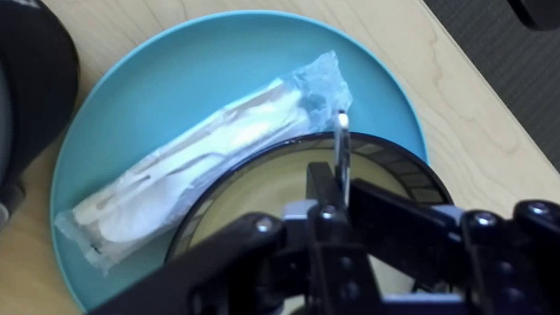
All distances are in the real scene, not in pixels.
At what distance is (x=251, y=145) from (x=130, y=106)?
0.084m

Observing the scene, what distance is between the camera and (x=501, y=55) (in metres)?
1.301

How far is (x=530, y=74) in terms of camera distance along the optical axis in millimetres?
1339

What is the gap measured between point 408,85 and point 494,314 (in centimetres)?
28.4

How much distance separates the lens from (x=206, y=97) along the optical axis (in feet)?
1.008

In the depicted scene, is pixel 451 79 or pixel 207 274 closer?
pixel 207 274

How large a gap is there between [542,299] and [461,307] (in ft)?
0.049

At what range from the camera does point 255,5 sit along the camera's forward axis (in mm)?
304

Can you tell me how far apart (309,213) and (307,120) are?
0.193 m

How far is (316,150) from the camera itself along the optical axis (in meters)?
0.296

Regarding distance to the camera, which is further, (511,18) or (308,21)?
(511,18)

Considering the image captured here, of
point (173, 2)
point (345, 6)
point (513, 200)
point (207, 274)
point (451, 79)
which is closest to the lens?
point (207, 274)

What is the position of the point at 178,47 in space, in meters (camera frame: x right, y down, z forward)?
(-0.066, -0.071, 0.289)

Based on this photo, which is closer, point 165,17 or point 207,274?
point 207,274

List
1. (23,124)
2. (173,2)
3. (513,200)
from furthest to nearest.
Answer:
(513,200) > (173,2) > (23,124)

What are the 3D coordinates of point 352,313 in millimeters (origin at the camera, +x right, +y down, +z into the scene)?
(13, 28, 84)

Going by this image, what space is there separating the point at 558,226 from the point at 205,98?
9.02 inches

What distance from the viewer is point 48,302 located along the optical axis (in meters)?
0.315

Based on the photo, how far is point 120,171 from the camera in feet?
0.989

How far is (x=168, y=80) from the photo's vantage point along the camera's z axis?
0.974ft

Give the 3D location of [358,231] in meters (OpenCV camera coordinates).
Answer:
(0.024, 0.023, 0.143)

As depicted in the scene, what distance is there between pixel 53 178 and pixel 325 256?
233 millimetres

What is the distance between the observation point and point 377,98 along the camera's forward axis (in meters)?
0.336
